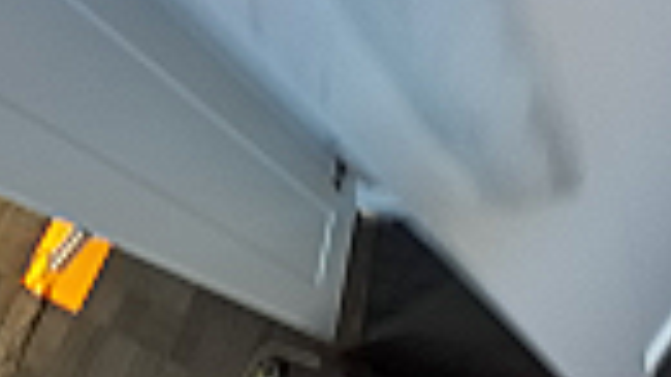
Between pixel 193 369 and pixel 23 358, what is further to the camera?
pixel 23 358

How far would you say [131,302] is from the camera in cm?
162.1

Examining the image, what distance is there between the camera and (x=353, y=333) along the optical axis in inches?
45.54

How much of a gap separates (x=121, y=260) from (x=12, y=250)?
968 millimetres

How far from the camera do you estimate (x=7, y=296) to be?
2071 mm

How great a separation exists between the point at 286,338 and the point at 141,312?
65.1 centimetres

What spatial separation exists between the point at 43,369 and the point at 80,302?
289mm

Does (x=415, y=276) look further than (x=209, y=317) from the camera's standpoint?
No

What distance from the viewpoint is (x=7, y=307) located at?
2.03 meters

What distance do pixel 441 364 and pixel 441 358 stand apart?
0.037 feet

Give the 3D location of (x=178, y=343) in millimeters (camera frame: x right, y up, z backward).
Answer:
(-507, -500, -1424)

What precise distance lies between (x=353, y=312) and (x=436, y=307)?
8.84 inches

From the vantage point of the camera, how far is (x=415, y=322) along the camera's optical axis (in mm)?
1087

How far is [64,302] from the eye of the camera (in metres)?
1.79

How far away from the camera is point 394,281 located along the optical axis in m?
1.17

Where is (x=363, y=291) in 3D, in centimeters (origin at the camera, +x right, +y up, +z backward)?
(7.6, -27.6, -119.6)

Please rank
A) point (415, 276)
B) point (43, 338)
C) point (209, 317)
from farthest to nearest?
point (43, 338), point (209, 317), point (415, 276)

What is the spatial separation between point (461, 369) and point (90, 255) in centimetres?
157.6

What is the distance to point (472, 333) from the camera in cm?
100.7

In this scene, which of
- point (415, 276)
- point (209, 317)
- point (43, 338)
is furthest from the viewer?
point (43, 338)

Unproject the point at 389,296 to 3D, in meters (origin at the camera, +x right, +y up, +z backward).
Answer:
(0.139, -0.279, -1.152)

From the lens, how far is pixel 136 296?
162.4 cm
